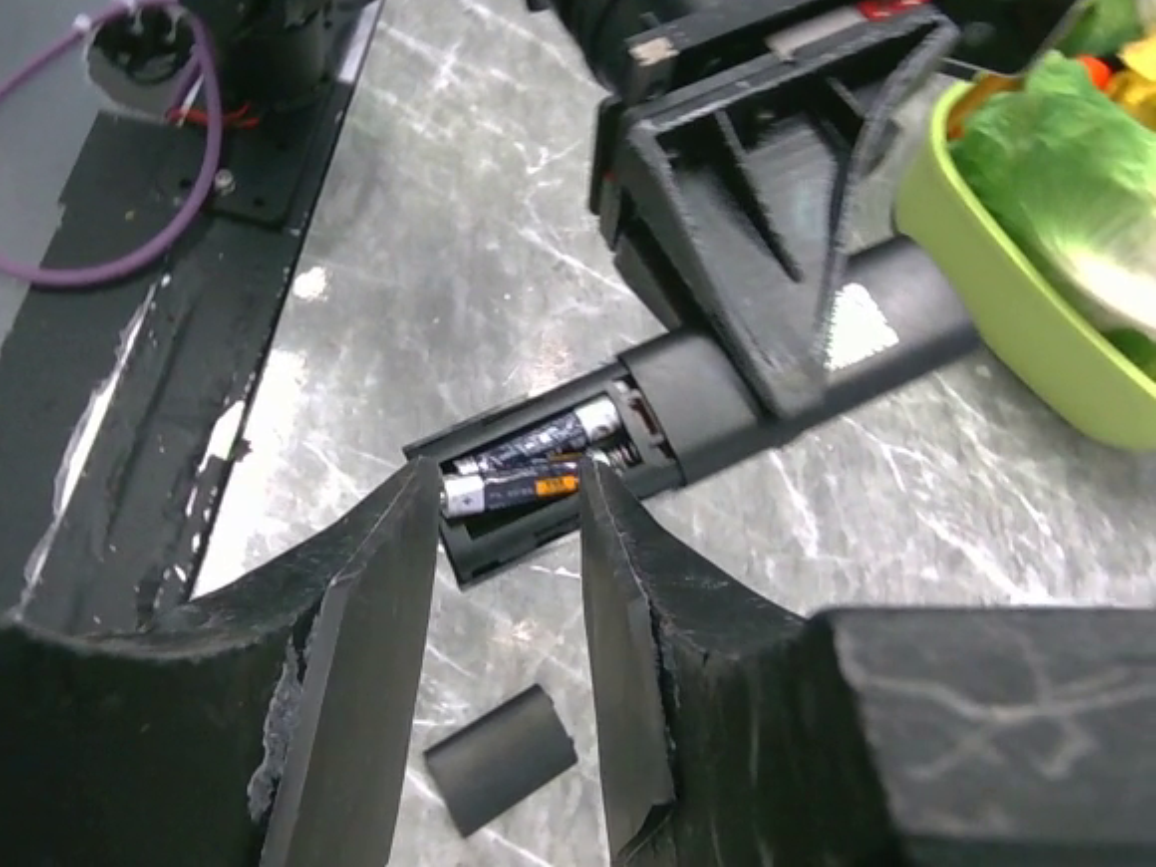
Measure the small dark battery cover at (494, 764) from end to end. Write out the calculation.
Real span ≈ 6.1 cm
Edges: (442, 796), (560, 725)
Span in pixels = √((560 - 442)² + (796 - 725)²) = 138 px
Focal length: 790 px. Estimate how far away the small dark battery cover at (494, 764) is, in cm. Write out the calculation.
Distance = focal length · real span / span in pixels = 790 · 6.1 / 138 = 34.9 cm
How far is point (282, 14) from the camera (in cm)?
36.1
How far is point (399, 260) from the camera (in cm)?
44.7
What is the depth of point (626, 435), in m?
0.199
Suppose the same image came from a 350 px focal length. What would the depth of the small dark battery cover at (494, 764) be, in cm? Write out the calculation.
Distance = focal length · real span / span in pixels = 350 · 6.1 / 138 = 15.5 cm
